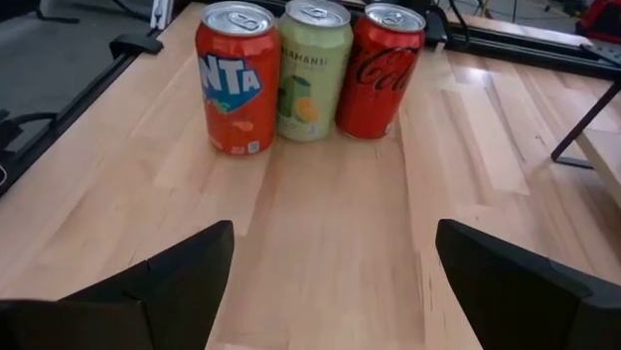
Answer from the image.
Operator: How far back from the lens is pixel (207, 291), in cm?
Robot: 8.4 cm
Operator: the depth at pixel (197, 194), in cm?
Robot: 27.9 cm
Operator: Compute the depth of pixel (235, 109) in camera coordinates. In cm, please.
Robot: 26.6 cm
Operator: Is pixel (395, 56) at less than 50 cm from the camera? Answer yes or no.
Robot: yes
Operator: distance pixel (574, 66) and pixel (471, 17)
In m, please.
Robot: 0.203 m
